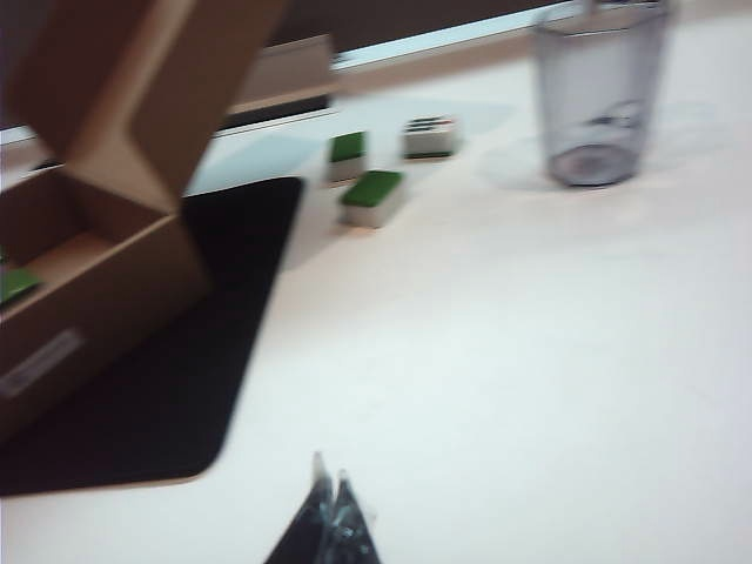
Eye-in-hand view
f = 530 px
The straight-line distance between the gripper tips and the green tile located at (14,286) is 30.9 centimeters.
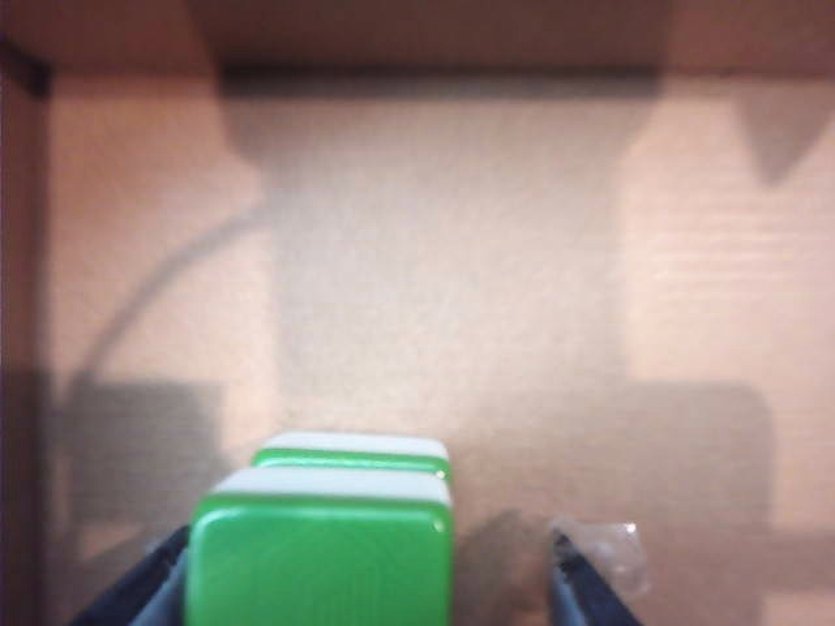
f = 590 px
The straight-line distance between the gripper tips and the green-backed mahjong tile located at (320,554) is 2.8 centimeters.
